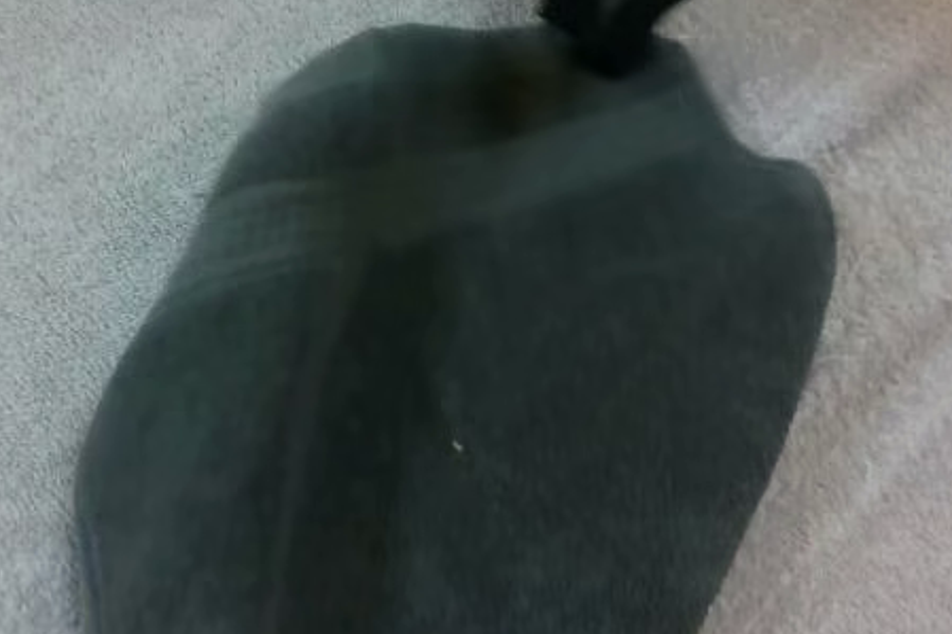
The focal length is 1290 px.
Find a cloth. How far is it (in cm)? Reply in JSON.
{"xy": [442, 425], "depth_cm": 39.8}
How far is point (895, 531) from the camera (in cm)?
41.4
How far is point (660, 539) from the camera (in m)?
0.392
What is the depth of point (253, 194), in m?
0.432
